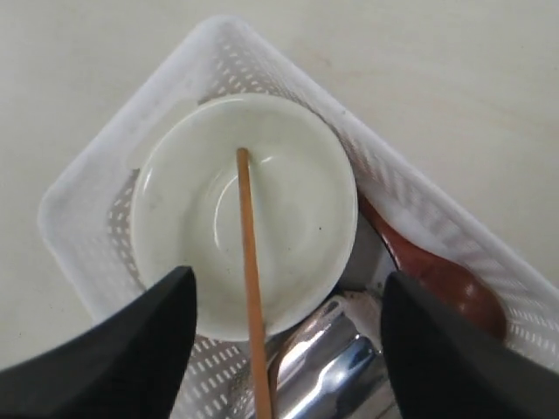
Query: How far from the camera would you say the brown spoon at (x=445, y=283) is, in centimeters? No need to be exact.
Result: 22 centimeters.
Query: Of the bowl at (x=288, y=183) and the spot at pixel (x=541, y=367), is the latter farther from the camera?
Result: No.
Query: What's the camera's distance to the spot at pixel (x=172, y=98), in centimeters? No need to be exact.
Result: 24 centimeters.
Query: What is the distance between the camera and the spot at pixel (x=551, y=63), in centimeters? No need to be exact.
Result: 24 centimeters.
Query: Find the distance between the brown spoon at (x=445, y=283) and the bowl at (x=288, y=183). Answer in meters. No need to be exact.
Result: 0.11 meters.
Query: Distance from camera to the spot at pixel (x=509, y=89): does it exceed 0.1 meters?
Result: Yes.
